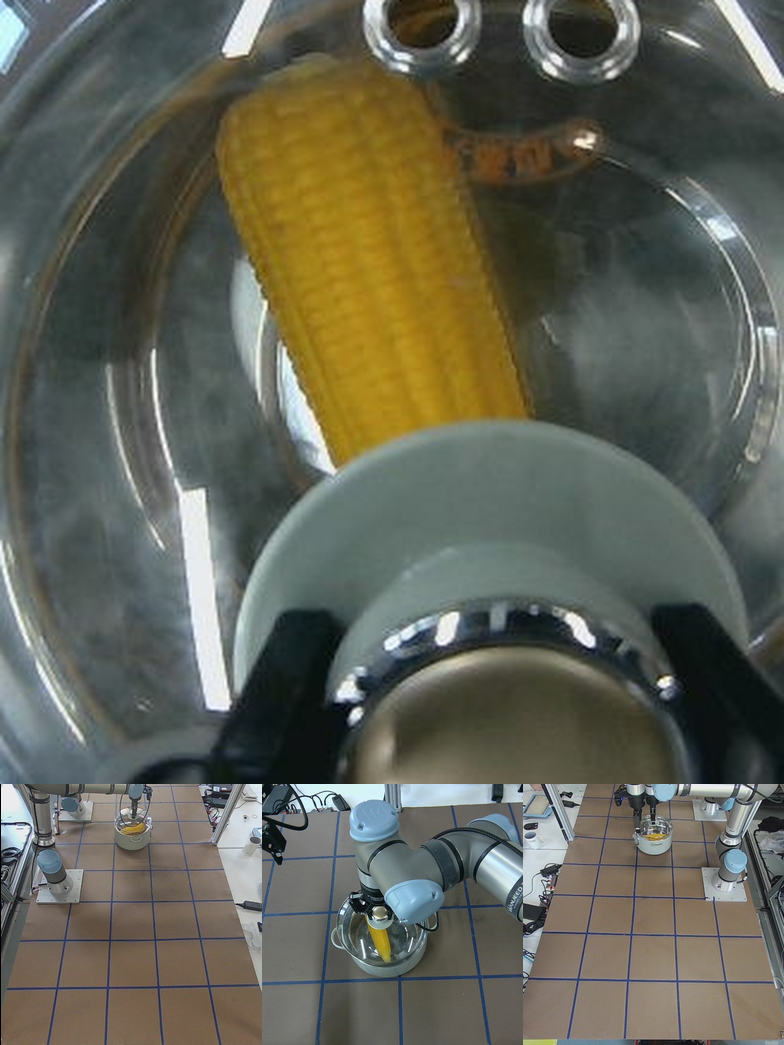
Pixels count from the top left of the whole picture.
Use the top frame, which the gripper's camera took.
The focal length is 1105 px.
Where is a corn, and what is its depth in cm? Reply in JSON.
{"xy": [380, 266], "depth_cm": 23.2}
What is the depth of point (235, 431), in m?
0.264
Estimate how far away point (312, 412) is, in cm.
27.3
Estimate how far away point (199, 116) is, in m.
0.211
